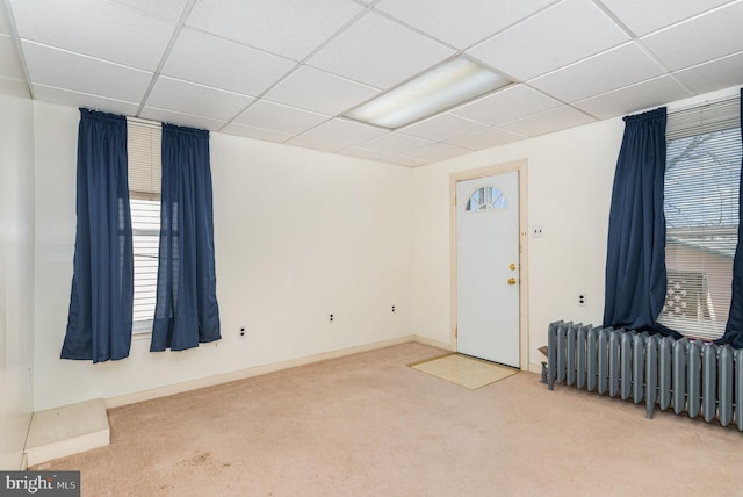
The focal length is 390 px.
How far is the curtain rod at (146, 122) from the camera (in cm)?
352.1
